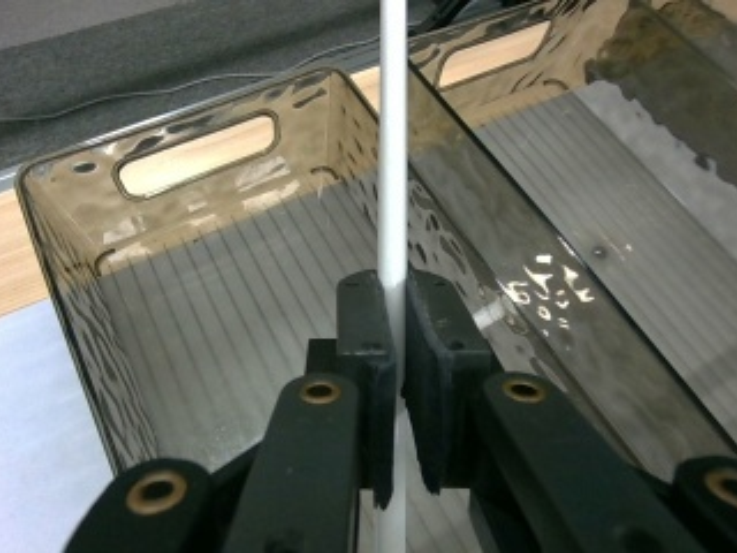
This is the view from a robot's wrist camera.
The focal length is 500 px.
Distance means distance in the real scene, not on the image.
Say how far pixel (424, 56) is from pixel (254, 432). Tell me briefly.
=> Straight-line distance, pixel (424, 56) to pixel (254, 432): 8.4 inches.
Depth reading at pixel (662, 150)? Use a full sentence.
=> As far as I can tell, pixel (662, 150) is 12.6 inches from the camera.
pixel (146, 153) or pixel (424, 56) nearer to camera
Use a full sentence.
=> Between pixel (146, 153) and pixel (424, 56), the lens is nearest to pixel (146, 153).
